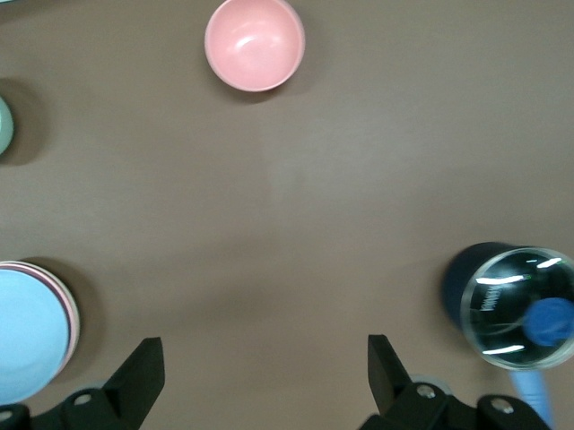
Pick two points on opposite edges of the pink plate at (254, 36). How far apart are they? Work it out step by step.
True size ≈ 14.2 cm
Edges: (204, 45), (304, 45)
Size in the image = 304 − 204 = 100 px
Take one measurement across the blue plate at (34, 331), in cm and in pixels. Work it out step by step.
True size ≈ 17.4 cm
Edges: (34, 278), (34, 393)
Size in the image = 393 − 278 = 115 px
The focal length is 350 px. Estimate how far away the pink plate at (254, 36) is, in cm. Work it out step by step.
Depth = focal length × true size ÷ size in the image = 350 × 14.2 ÷ 100 = 49.7 cm
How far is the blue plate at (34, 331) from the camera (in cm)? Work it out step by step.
Depth = focal length × true size ÷ size in the image = 350 × 17.4 ÷ 115 = 53.0 cm
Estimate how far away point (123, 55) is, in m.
0.53
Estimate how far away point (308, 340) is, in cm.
55.7
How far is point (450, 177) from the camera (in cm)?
54.1
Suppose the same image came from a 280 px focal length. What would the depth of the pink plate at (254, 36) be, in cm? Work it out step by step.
Depth = focal length × true size ÷ size in the image = 280 × 14.2 ÷ 100 = 39.8 cm
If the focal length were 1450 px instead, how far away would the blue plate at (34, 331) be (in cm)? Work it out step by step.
Depth = focal length × true size ÷ size in the image = 1450 × 17.4 ÷ 115 = 219.4 cm
